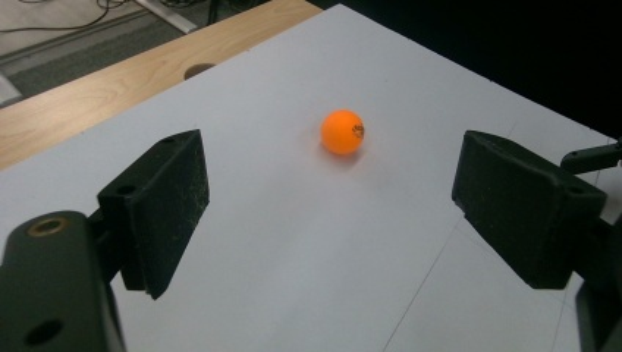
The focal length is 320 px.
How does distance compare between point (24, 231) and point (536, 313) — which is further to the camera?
point (536, 313)

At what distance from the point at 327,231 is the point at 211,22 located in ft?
5.575

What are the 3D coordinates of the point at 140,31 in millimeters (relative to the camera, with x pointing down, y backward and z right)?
(-705, -1540, -832)

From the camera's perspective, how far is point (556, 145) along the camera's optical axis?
355 mm

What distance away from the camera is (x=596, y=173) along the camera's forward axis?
33.3 cm

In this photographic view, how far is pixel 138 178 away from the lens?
7.3 cm

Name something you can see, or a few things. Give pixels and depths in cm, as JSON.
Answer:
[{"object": "orange ball", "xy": [342, 132], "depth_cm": 27.4}]

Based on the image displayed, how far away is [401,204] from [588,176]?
0.219m

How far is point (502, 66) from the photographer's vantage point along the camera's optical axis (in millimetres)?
848

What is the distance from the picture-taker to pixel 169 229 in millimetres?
79

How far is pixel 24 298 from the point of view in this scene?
0.048m

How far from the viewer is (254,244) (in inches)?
9.29

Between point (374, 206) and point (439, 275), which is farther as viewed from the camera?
point (374, 206)

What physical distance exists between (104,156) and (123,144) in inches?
0.71

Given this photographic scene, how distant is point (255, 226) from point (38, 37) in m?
1.778

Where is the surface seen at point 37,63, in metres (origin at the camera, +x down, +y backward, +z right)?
(-0.465, -1.306, -1.130)

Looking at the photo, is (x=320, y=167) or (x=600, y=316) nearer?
(x=600, y=316)

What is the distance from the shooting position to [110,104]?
0.334 m
